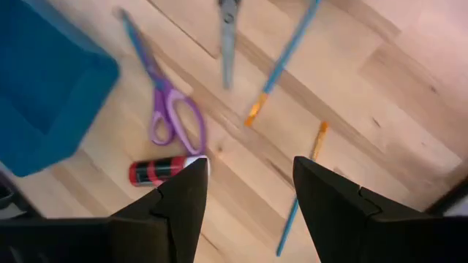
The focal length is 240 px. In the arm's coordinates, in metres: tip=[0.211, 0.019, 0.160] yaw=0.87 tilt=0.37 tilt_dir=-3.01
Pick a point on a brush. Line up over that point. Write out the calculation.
Brush: at (292, 215)
Spot straight below the gripper: (283, 129)
Offset right in the image ≈ 0.013 m
Offset up in the image ≈ -0.103 m
Image right, in the arm's axes = (cos(yaw), sin(yaw)) = (cos(0.87), sin(0.87)) = (0.645, 0.764)
Image up, in the arm's axes = (-sin(yaw), cos(yaw)) = (-0.764, 0.645)
Move = offset right × image right + offset up × image up = 0.013 × (0.645, 0.764) + (-0.103) × (-0.764, 0.645) = (0.087, -0.057) m
Goal = tip + move = (0.211, 0.019) + (0.087, -0.057) = (0.298, -0.038) m
Distance to move = √(0.087² + (-0.057)²) = 0.104 m
Lined up before moving (within 0.02 m)? 0.104 ≥ 0.02, so no
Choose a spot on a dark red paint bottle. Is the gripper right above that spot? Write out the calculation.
Dark red paint bottle: at (162, 170)
Spot straight below the gripper: (283, 129)
Offset right in the image ≈ -0.137 m
Offset up in the image ≈ -0.050 m
Image right, in the arm's axes = (cos(yaw), sin(yaw)) = (cos(0.87), sin(0.87)) = (0.645, 0.764)
Image up, in the arm's axes = (-sin(yaw), cos(yaw)) = (-0.764, 0.645)
Move = offset right × image right + offset up × image up = -0.137 × (0.645, 0.764) + (-0.050) × (-0.764, 0.645) = (-0.050, -0.137) m
Goal = tip + move = (0.211, 0.019) + (-0.050, -0.137) = (0.161, -0.118) m
Distance to move = √((-0.050)² + (-0.137)²) = 0.146 m
Lined up (within 0.02 m)? 0.146 ≥ 0.02, so no
